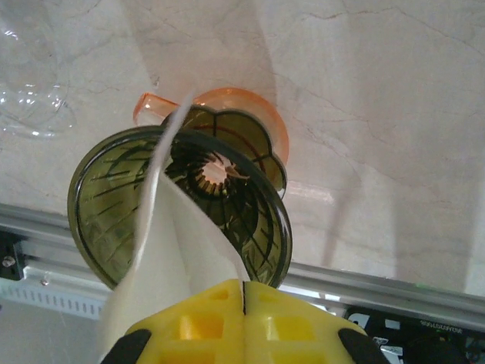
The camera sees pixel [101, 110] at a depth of 29.2 centimetres.
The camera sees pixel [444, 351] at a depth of 31.7 centimetres.
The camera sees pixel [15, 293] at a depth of 41.4 centimetres.
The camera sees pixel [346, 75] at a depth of 25.1 centimetres.
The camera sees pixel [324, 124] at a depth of 26.9 centimetres.
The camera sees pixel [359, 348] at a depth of 5.6 centimetres.
